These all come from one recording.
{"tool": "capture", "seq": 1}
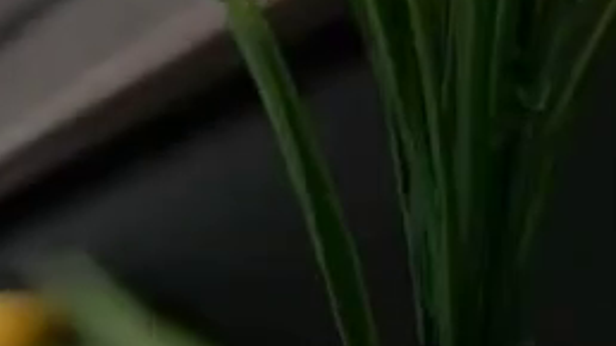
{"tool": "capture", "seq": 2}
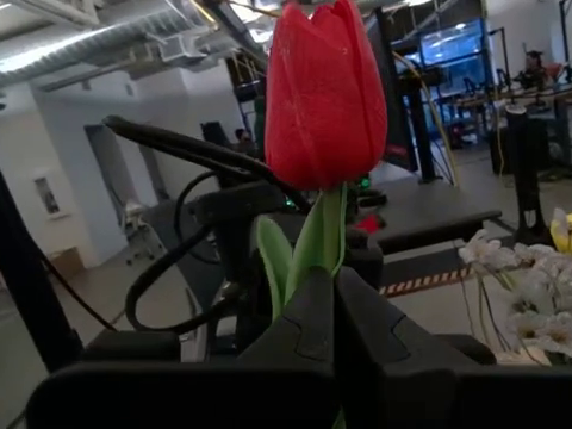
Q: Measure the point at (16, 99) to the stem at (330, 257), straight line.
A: The 3D distance between the point at (16, 99) and the stem at (330, 257) comes to 590.6 cm.
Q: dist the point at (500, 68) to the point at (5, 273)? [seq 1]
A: distance from the point at (500, 68) to the point at (5, 273) is roughly 37.6 cm
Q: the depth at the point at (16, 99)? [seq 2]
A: Looking through the camera, the point at (16, 99) is about 477.8 cm away.
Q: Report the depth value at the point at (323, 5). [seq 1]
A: The distance from the camera to the point at (323, 5) is 28.7 cm.
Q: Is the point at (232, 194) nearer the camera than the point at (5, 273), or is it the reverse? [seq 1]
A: Measured from the camera, the closer of the point at (232, 194) and the point at (5, 273) is the point at (232, 194).
